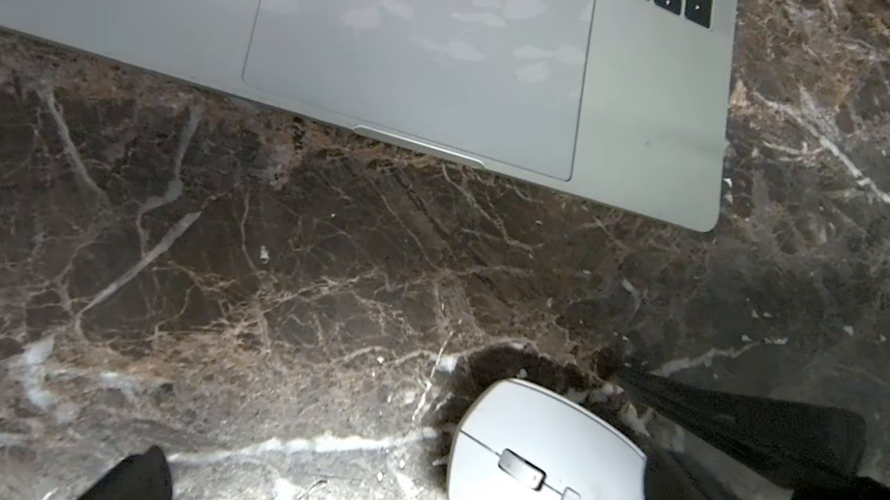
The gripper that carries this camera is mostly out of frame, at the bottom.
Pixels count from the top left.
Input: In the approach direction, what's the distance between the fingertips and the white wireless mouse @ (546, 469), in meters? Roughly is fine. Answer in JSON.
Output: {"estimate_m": 0.05}
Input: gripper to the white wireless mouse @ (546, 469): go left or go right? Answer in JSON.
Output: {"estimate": "right"}
